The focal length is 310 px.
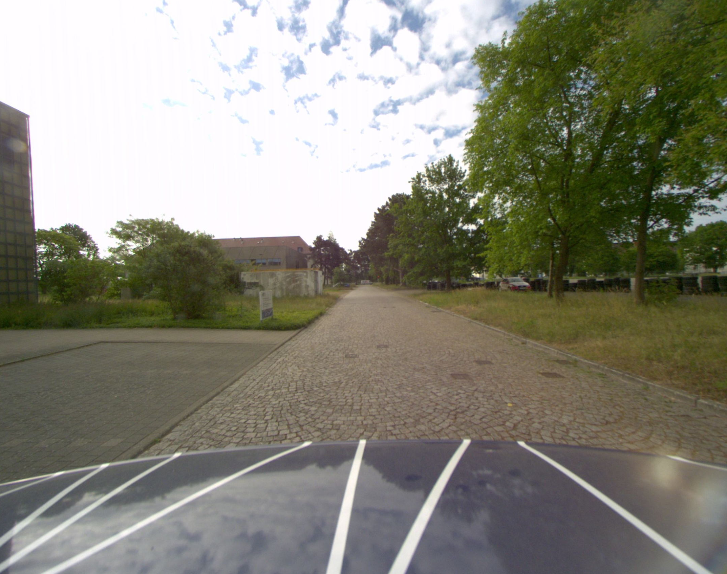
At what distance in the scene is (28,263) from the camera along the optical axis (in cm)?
1554

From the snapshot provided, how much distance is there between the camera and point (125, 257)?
912 inches

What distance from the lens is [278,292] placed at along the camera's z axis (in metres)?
25.1

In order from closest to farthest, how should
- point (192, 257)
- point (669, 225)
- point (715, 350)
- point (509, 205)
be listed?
point (715, 350) < point (669, 225) < point (192, 257) < point (509, 205)

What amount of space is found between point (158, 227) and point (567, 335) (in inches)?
1046

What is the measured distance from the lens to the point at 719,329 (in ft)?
21.2

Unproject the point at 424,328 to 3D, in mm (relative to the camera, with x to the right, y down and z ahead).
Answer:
(2147, 1487, 10985)

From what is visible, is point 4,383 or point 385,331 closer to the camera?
point 4,383

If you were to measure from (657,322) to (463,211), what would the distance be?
1748 cm

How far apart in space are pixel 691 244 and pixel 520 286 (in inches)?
715

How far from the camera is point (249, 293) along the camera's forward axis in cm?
2508

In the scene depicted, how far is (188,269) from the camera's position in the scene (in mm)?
11196

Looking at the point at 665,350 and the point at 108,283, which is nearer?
the point at 665,350

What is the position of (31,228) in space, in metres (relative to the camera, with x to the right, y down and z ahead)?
(-16.93, -2.98, 15.69)

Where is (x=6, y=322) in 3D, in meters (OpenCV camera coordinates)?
(-12.18, 1.21, 10.50)

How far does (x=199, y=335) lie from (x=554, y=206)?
41.4ft

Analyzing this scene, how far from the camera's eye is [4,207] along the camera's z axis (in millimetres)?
14524

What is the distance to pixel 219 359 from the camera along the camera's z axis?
6.94m

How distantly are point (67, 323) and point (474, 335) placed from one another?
13406mm

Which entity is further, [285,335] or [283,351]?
[285,335]

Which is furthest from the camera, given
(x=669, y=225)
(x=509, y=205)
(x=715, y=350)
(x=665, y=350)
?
(x=509, y=205)

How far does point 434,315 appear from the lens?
594 inches

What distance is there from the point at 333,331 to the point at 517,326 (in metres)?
5.89
